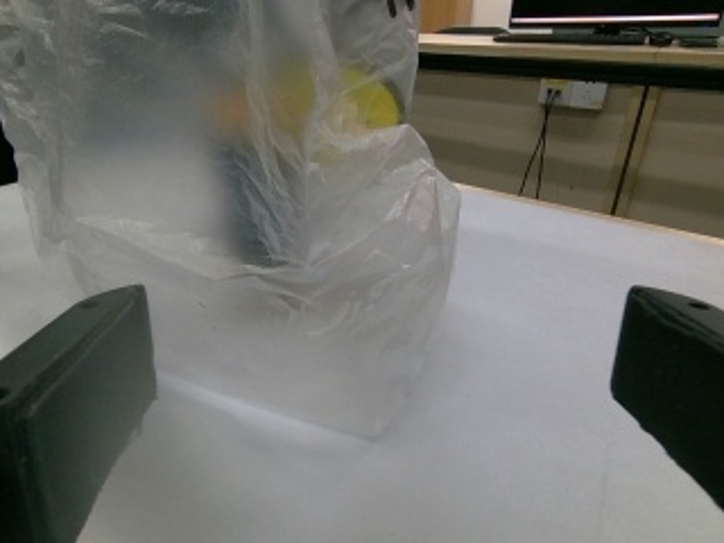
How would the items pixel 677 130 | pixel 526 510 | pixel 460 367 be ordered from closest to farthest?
pixel 526 510 < pixel 460 367 < pixel 677 130

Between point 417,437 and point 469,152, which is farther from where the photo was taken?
point 469,152

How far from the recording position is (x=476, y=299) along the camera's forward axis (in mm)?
344

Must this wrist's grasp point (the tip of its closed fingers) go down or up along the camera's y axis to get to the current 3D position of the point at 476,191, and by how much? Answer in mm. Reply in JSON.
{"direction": "up", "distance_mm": 95}

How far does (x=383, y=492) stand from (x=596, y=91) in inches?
57.35

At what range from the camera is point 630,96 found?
1360 mm

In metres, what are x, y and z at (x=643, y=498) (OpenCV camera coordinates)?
(0.116, 0.094, 0.207)

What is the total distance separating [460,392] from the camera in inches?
10.28

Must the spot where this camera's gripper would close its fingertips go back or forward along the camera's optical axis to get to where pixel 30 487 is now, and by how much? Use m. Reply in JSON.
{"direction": "back", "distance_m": 0.056}

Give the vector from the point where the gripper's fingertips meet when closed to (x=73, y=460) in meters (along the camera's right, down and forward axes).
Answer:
(-0.042, 0.019, -0.048)

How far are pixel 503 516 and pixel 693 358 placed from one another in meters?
0.15

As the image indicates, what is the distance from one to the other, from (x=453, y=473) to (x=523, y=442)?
0.04m

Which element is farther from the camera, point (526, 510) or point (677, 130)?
point (677, 130)

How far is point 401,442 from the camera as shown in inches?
9.04

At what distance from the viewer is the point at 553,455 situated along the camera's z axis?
226 millimetres

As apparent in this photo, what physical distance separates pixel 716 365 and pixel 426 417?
0.594ft

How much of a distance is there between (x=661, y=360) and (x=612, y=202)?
1.60 metres

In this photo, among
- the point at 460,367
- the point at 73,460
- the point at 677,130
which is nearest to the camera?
the point at 73,460

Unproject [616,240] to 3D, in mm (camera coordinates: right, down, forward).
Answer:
(220, -26, 436)

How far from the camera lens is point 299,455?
0.22 metres

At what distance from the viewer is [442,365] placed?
28.1 centimetres

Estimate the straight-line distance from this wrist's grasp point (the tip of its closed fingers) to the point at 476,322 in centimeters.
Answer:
22.0

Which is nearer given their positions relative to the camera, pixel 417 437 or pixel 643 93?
pixel 417 437

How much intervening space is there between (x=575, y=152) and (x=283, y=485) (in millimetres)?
1527

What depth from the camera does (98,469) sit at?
0.232ft

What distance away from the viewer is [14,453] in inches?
2.16

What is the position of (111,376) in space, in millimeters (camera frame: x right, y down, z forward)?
(-39, 17, 75)
